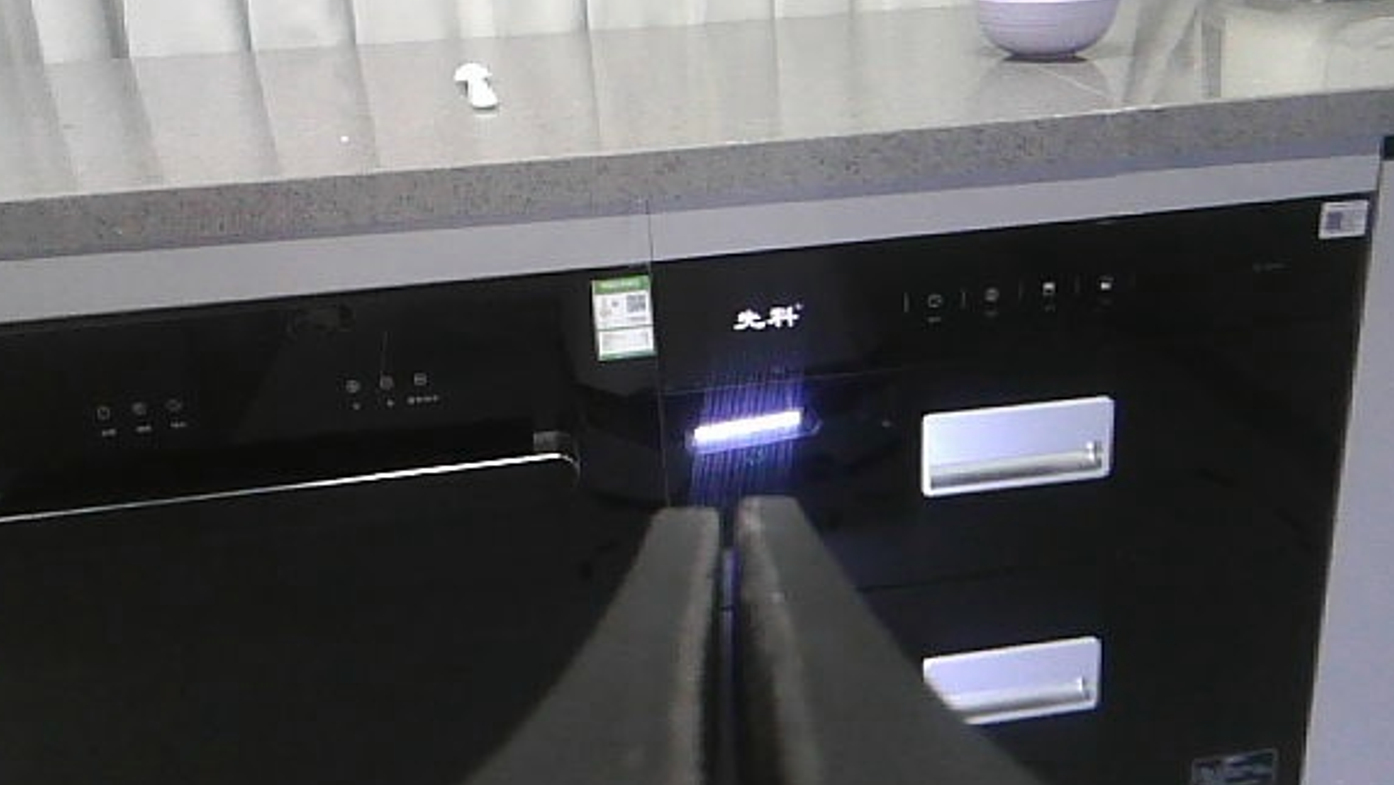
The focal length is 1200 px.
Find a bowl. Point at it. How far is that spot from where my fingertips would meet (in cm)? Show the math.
Where the fingertips would meet: pixel (723, 581), depth: about 12.0 cm
Bowl: pixel (1041, 20), depth: about 107.1 cm
Ahead = object depth - fingertip depth = 107.1 - 12.0 = 95.1 cm
Right of the fingertips: about 28.3 cm
Down from the fingertips: about -25.9 cm
Total distance = sqrt(ahead^2 + right^2 + down^2) = sqrt(95.1^2 + 28.3^2 + (-25.9)^2) = 102.5 cm
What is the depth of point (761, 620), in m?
0.10
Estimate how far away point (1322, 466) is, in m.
1.06
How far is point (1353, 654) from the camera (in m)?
1.13
